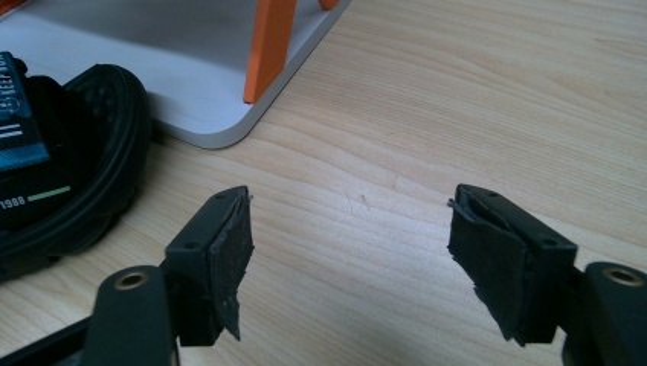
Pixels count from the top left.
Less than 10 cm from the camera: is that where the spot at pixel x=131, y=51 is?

No.

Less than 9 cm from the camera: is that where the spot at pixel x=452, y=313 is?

No.

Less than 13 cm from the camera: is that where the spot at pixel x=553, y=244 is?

Yes.

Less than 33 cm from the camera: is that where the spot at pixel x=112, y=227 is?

Yes.

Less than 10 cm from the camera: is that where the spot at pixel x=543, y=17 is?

No.

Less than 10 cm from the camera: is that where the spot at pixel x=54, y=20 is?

No.

